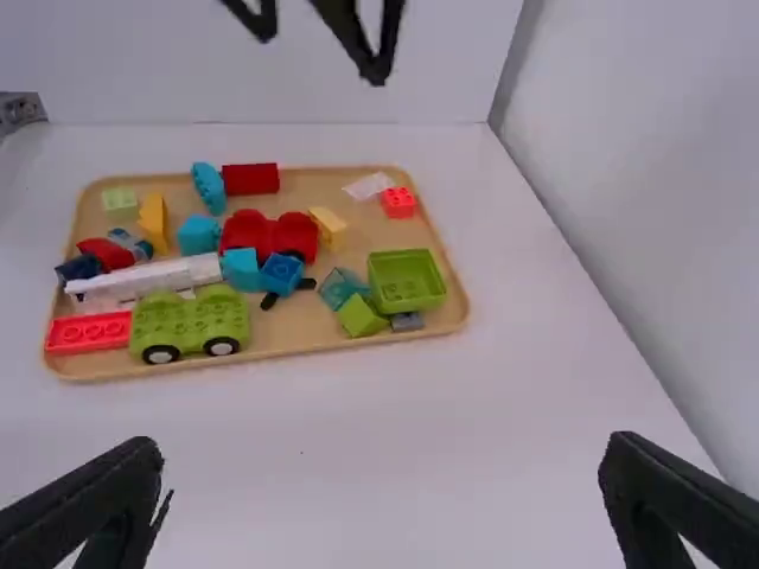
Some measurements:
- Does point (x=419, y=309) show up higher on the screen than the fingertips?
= yes
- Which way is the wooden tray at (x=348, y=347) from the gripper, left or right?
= left
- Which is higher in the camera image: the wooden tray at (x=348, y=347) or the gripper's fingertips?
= the wooden tray at (x=348, y=347)
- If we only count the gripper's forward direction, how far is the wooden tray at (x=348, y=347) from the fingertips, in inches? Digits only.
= 11.5
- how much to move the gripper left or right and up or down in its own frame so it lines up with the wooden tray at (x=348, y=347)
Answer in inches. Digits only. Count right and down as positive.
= [-1.3, 6.4]
